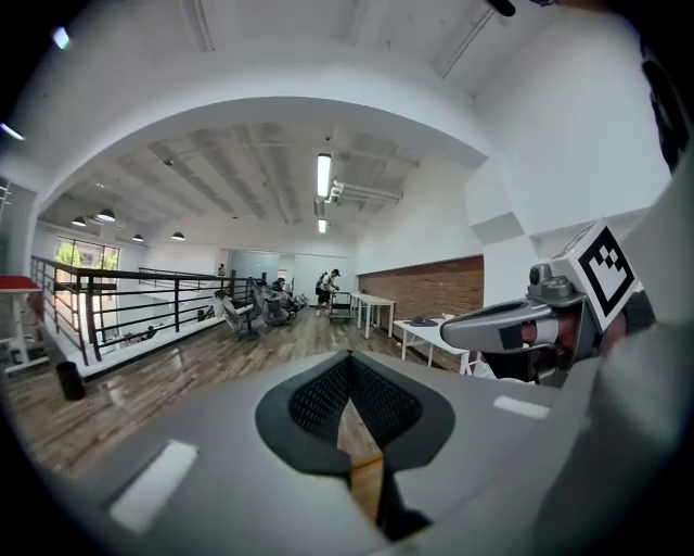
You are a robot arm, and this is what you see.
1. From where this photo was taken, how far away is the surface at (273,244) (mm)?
roughly 5376 mm
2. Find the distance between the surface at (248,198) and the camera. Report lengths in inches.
roughly 173.0 in
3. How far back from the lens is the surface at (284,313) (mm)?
roughly 3509 mm
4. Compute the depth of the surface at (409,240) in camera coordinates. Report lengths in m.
roughly 2.583 m
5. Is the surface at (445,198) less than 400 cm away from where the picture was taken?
yep
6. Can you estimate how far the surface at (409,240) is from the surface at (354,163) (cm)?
roughly 176.9 cm
